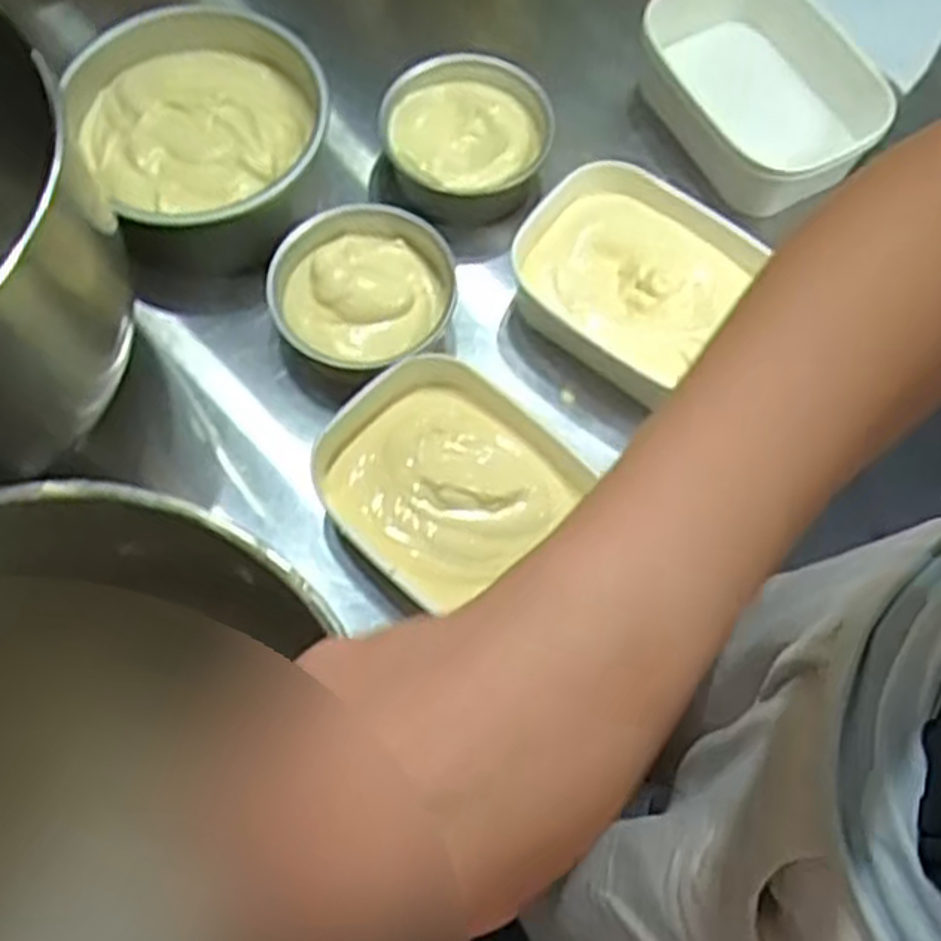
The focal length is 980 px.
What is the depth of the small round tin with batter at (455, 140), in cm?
63.9
